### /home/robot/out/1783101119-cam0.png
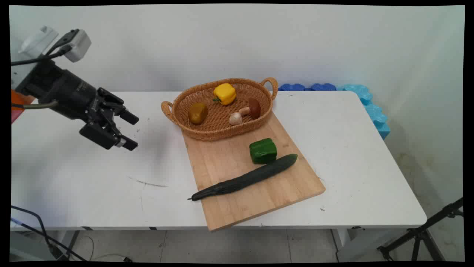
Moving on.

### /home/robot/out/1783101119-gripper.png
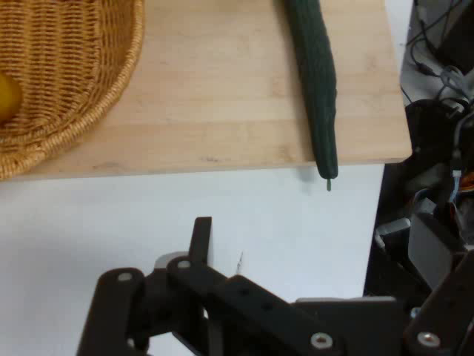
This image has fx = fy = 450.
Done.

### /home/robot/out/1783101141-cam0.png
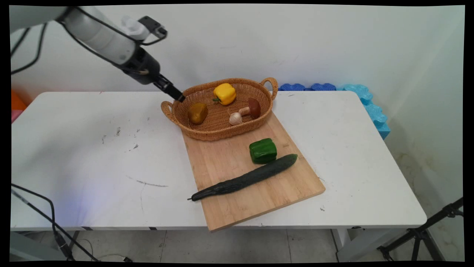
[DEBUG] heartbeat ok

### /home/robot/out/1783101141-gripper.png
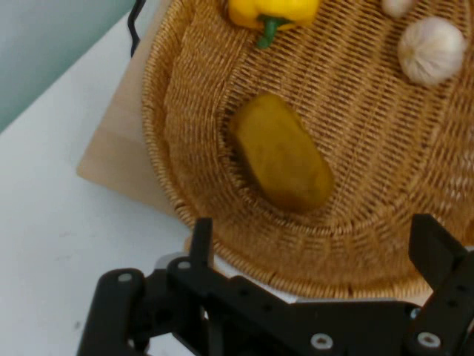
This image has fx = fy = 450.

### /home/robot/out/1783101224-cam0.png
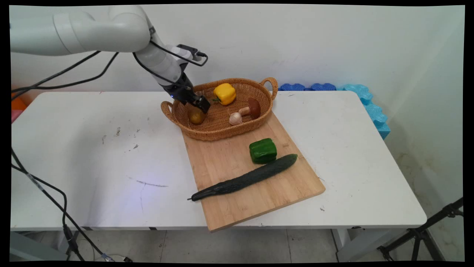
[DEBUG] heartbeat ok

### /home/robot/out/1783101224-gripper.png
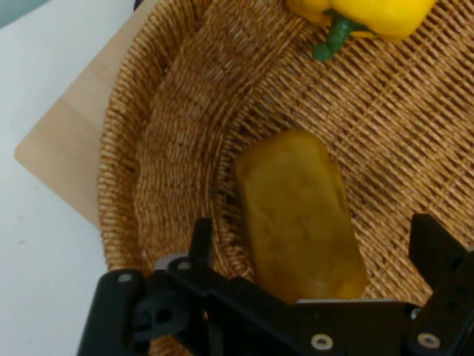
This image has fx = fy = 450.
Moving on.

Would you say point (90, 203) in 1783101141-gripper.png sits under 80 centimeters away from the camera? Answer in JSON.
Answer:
{"result": true}
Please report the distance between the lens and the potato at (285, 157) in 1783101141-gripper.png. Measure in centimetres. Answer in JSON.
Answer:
{"result_cm": 32}
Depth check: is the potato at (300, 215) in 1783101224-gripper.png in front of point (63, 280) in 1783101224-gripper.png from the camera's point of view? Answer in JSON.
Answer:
{"result": true}
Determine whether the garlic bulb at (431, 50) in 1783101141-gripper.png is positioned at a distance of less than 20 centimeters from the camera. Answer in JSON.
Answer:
{"result": false}
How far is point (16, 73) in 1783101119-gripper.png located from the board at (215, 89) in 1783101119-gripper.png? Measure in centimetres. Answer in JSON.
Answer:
{"result_cm": 19}
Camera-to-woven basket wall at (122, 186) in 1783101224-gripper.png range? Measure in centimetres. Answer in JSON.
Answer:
{"result_cm": 19}
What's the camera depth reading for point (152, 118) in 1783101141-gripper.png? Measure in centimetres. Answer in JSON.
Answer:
{"result_cm": 30}
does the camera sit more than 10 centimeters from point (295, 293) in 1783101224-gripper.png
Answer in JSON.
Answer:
{"result": true}
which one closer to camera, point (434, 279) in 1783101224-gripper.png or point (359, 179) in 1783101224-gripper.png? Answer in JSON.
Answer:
{"result": "point (434, 279) in 1783101224-gripper.png"}
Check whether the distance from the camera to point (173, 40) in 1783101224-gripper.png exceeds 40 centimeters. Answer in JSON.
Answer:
{"result": false}
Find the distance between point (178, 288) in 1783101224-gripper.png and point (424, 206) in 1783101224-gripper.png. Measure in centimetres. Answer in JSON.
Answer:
{"result_cm": 17}
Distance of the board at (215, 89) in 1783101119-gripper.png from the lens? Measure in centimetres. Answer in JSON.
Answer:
{"result_cm": 45}
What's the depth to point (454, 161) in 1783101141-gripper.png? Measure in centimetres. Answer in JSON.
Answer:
{"result_cm": 35}
